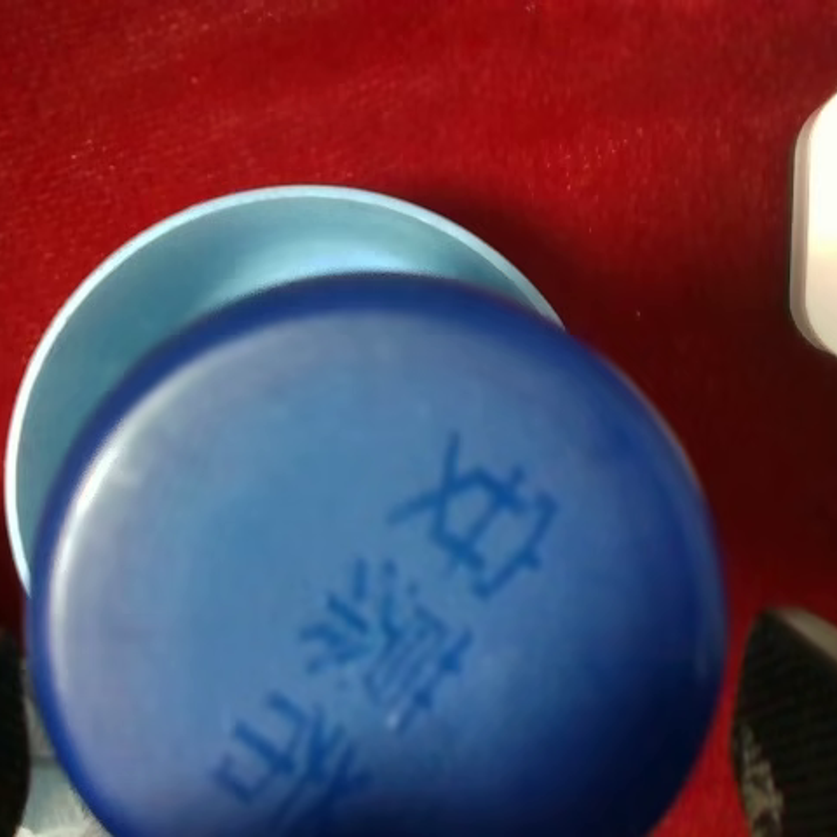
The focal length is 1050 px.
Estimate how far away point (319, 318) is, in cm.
7.0
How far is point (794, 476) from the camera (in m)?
0.247
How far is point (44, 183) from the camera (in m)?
0.242
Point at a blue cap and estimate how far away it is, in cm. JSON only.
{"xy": [375, 567], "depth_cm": 7.2}
